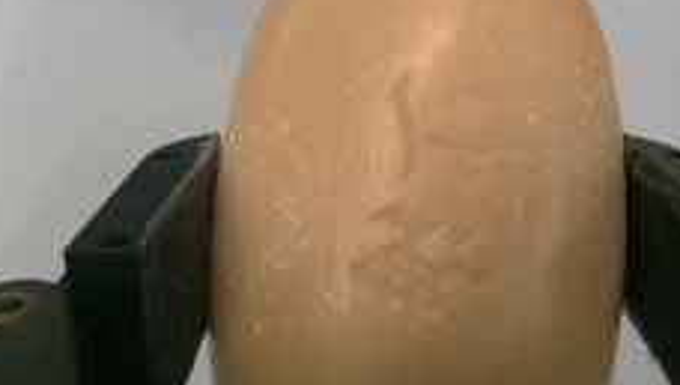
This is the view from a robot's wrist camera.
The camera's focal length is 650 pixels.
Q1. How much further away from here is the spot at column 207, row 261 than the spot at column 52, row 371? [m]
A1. Approximately 0.032 meters.

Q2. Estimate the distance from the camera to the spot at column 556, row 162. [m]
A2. Approximately 0.083 meters.

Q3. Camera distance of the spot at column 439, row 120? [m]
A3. Approximately 0.081 meters.

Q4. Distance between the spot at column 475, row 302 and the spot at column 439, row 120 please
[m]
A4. Approximately 0.023 meters.

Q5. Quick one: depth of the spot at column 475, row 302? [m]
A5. Approximately 0.078 meters.

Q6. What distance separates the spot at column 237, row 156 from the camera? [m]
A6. Approximately 0.092 meters.

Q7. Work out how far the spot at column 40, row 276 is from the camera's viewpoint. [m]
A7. Approximately 0.193 meters.

